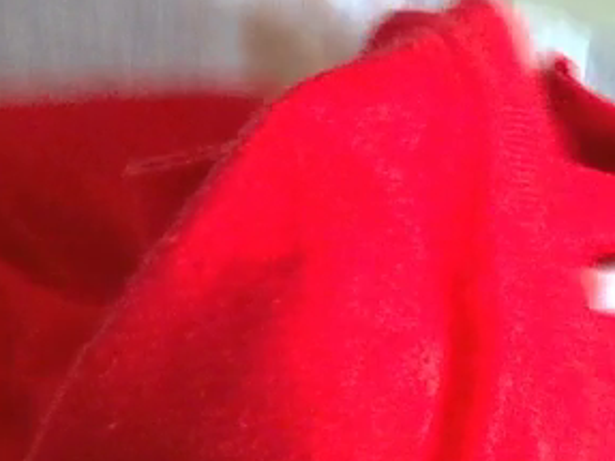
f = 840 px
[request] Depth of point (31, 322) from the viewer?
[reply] approx. 19.1 cm
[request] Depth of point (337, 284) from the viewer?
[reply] approx. 7.9 cm
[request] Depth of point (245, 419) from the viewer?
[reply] approx. 6.9 cm
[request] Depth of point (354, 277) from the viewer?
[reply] approx. 8.1 cm
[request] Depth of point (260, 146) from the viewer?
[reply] approx. 8.3 cm
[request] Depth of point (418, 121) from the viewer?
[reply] approx. 9.9 cm
